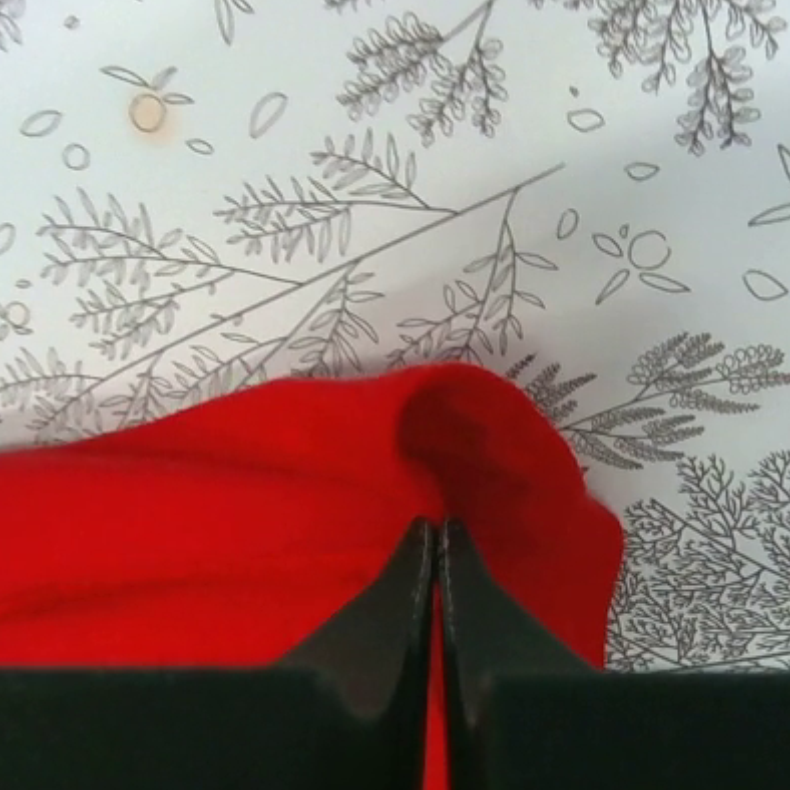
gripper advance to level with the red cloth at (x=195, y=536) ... 32 mm.
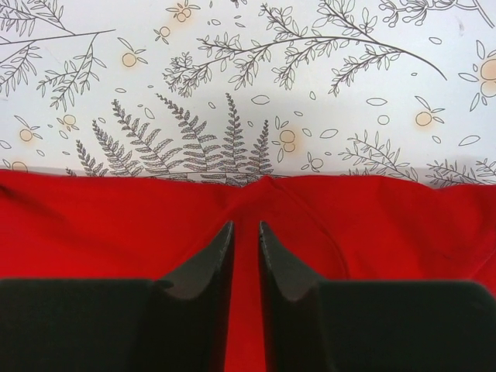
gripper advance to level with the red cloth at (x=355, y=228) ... 16 mm.
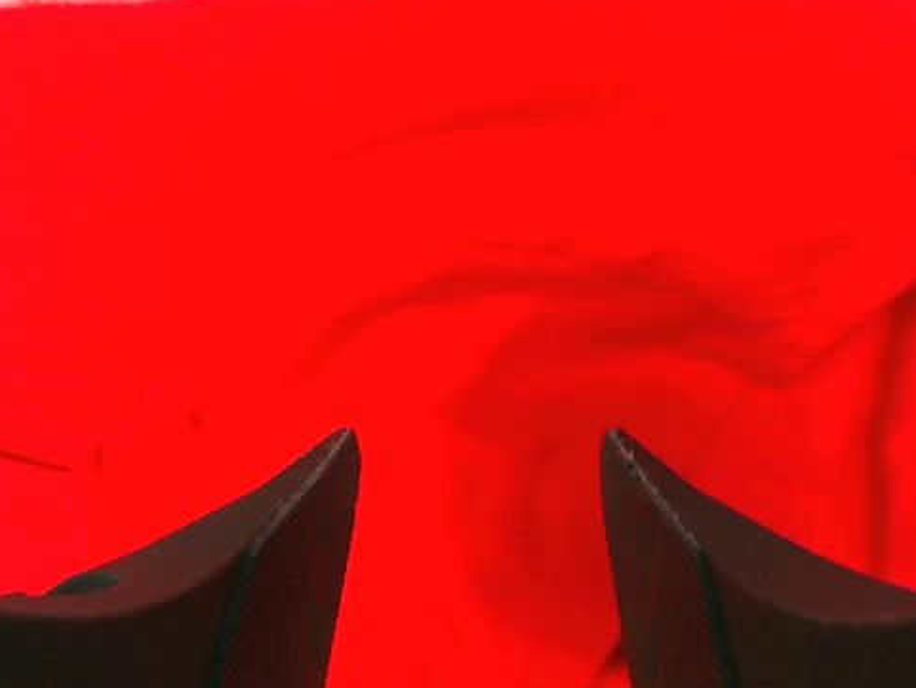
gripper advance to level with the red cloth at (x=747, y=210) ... 53 mm.
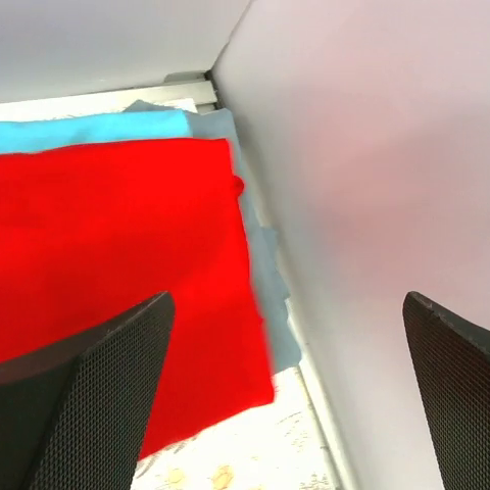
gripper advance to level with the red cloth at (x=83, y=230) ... 80 mm.
